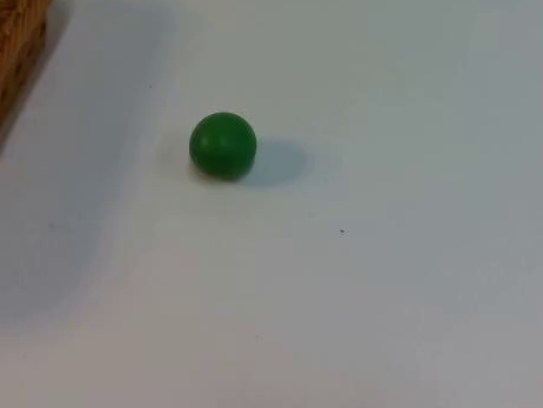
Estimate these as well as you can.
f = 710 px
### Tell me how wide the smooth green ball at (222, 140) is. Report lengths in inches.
Around 1.7 inches, I'd say.

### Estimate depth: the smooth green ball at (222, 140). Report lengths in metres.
0.454 metres, roughly.

